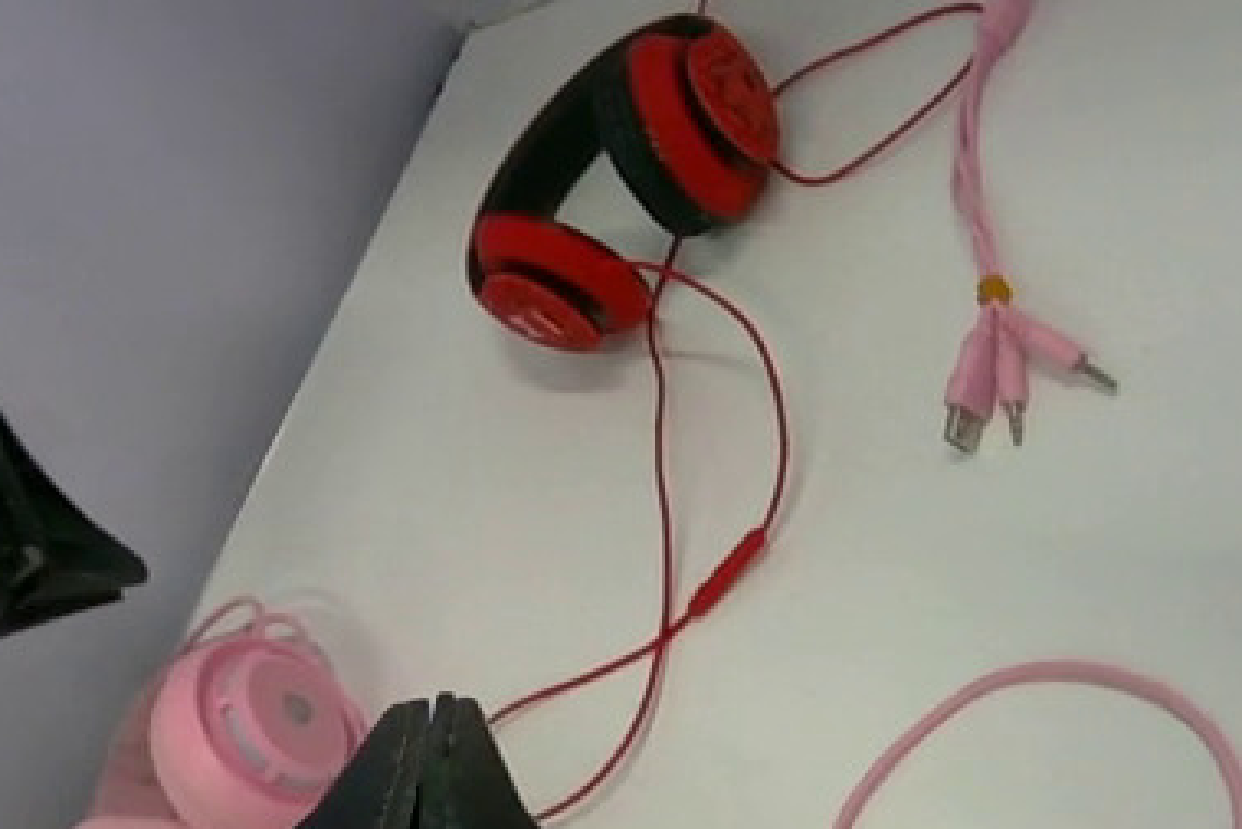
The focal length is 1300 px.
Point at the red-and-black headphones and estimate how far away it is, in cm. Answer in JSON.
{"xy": [676, 99], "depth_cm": 53.3}
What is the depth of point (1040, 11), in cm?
50.3
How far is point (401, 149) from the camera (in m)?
0.93
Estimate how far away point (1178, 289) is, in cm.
40.7
